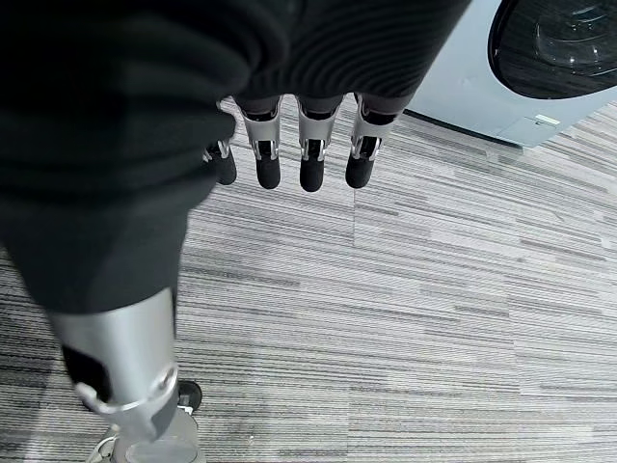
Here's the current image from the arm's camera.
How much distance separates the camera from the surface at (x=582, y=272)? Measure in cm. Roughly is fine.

91 cm.

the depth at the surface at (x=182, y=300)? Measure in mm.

586 mm or so.

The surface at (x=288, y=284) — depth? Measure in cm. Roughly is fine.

Its depth is about 65 cm.

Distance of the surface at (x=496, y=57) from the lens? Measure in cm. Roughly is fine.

It's about 70 cm away.

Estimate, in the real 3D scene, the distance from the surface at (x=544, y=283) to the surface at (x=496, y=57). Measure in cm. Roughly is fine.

They're about 61 cm apart.

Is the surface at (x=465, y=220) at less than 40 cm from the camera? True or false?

False

